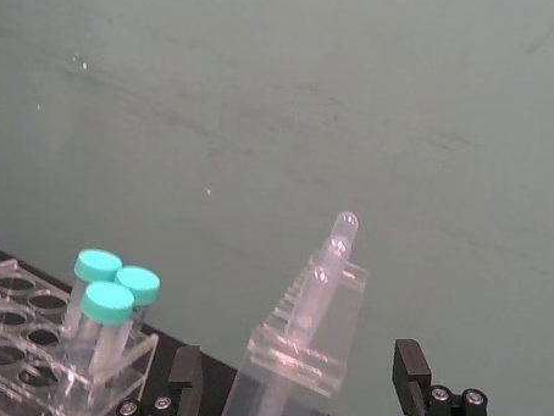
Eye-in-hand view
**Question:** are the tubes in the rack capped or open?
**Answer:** capped

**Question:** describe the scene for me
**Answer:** Two dark gripper fingers show at the bottom edge, with a clear plastic holder carrying a transparent round-tipped tube between them in view. To the left, a clear rack holds three tubes with teal caps and has several empty holes. The background is a plain grey-green surface with a few scuffs and specks.

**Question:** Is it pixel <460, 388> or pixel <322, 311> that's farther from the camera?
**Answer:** Pixel <460, 388>, it's more distant.

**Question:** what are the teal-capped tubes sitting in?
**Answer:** a clear plastic rack

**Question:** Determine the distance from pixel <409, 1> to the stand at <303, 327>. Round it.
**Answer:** Roughly 65 cm in a straight line.

